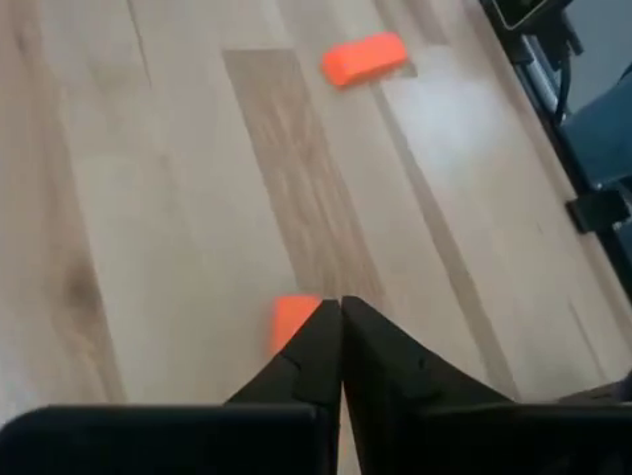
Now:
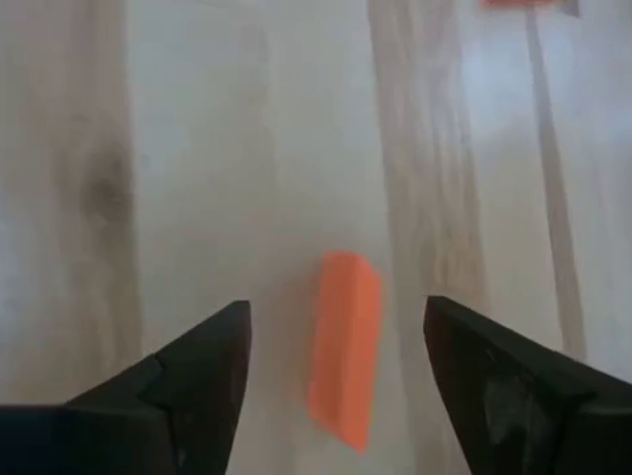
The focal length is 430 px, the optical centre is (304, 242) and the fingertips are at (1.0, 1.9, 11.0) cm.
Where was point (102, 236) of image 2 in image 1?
[81, 319]
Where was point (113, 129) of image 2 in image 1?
[77, 248]
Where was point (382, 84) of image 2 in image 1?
[265, 169]
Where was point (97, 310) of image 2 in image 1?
[87, 369]
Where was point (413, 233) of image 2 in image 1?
[314, 271]
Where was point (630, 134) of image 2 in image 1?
[487, 148]
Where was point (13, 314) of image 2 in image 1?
[31, 382]
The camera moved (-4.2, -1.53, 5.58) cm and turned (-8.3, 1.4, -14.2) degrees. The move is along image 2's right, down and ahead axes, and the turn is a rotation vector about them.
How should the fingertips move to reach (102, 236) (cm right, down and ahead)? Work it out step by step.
Match in image 1: (81, 319)
Lens distortion: small, but there's too little parallax to triangulate reliably
Estimated depth ≈ 11.9 cm
Right of the camera = (x − centre x) × depth / focal length = (102 − 304) × 11.9 / 430 = -5.6 cm
Down from the camera = (y − centre y) × depth / focal length = (236 − 242) × 11.9 / 430 = -0.2 cm
From the fingertips = (right, down, depth) − fingertips = (-5.6, -0.2, 11.9) − (1.0, 1.9, 11.0) = (-6.6, -2.1, 0.9) cm
Would the fingertips close on that exact spot? no
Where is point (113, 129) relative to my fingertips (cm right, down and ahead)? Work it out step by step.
Match in image 1: (77, 248)
Lens distortion: small
With the camera's turn undone = (77, 248) rotated by (8.3, -1.4, 14.2) degrees = (73, 126)
Disparity in x = 73 − 113 = -40 px
Pixels from centre = 73 − 304 = -231 px
Depth = (focal length × move right − pixels from centre × move ahead) / disparity = (430 × (-4.2) − (-231) × 5.58) / (-40) = (-1806 − (-1288.98)) / (-40) = -517.02 / (-40) = 12.9 cm
Right of the camera = (x − centre x) × depth / focal length = (113 − 304) × 12.9 / 430 = -5.7 cm
Down from the camera = (y − centre y) × depth / focal length = (129 − 242) × 12.9 / 430 = -3.4 cm
From the fingertips = (right, down, depth) − fingertips = (-5.7, -3.4, 12.9) − (1.0, 1.9, 11.0) = (-6.7, -5.3, 1.9) cm
Would the fingertips close on that exact spot? no
